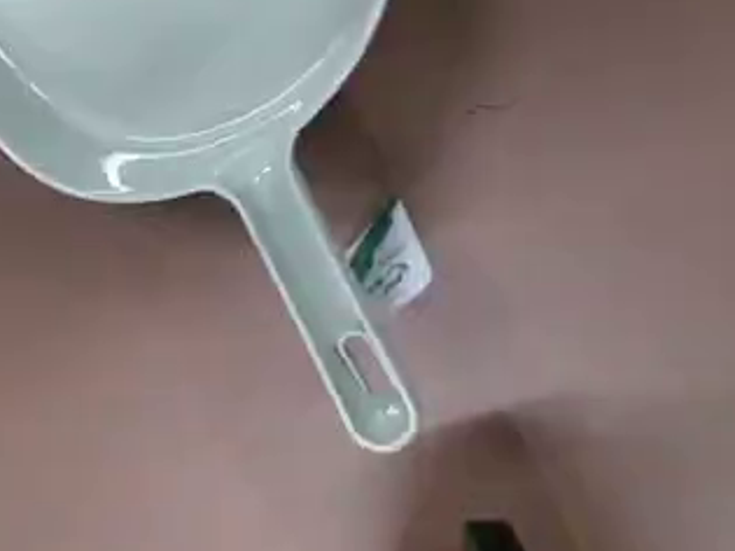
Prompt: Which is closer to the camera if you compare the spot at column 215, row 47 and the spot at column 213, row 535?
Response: the spot at column 215, row 47

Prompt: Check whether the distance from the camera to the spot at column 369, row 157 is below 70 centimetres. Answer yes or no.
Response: yes

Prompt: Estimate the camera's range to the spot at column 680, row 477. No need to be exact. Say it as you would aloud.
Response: forty-five centimetres

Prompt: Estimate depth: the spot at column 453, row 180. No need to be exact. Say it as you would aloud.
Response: forty-two centimetres

